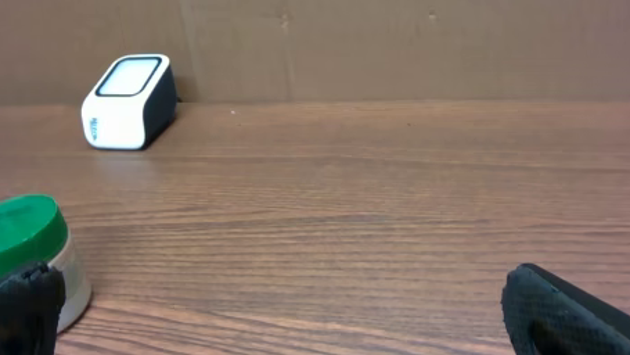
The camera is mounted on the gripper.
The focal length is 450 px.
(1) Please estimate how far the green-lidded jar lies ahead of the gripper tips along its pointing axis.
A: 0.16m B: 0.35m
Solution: A
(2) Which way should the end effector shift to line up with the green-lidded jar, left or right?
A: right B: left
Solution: B
